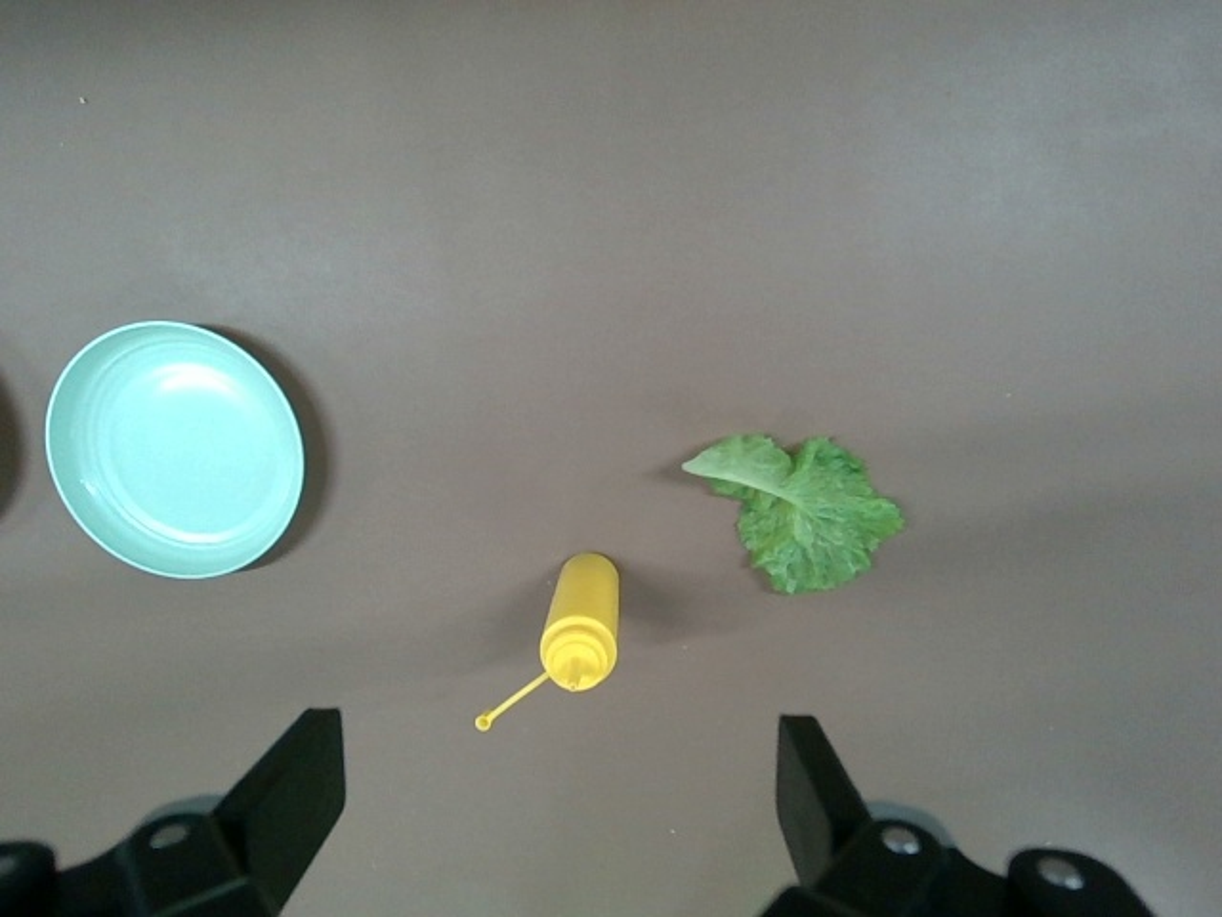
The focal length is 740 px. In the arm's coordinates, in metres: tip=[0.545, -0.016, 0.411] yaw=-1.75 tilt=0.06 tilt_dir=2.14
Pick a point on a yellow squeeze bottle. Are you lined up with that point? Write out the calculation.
Yellow squeeze bottle: at (583, 619)
Spot straight below the gripper: (619, 455)
Gap right in the image ≈ -0.019 m
Gap up in the image ≈ -0.081 m
Image right, in the arm's axes = (cos(yaw), sin(yaw)) = (cos(-1.75), sin(-1.75)) = (-0.178, -0.984)
Image up, in the arm's axes = (-sin(yaw), cos(yaw)) = (0.984, -0.178)
Move = gap right × image right + gap up × image up = -0.019 × (-0.178, -0.984) + (-0.081) × (0.984, -0.178) = (-0.076, 0.033) m
Target = tip + move = (0.545, -0.016) + (-0.076, 0.033) = (0.469, 0.017) m
Length of the move = √((-0.076)² + 0.033²) = 0.083 m
Lined up (within 0.02 m)? 0.083 ≥ 0.02, so no
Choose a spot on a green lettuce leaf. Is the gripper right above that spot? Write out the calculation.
Green lettuce leaf: at (812, 516)
Spot straight below the gripper: (619, 455)
Gap right in the image ≈ 0.145 m
Gap up in the image ≈ -0.044 m
Image right, in the arm's axes = (cos(yaw), sin(yaw)) = (cos(-1.75), sin(-1.75)) = (-0.178, -0.984)
Image up, in the arm's axes = (-sin(yaw), cos(yaw)) = (0.984, -0.178)
Move = gap right × image right + gap up × image up = 0.145 × (-0.178, -0.984) + (-0.044) × (0.984, -0.178) = (-0.069, -0.135) m
Target = tip + move = (0.545, -0.016) + (-0.069, -0.135) = (0.476, -0.151) m
Length of the move = √((-0.069)² + (-0.135)²) = 0.152 m
Lined up (within 0.02 m)? 0.152 ≥ 0.02, so no
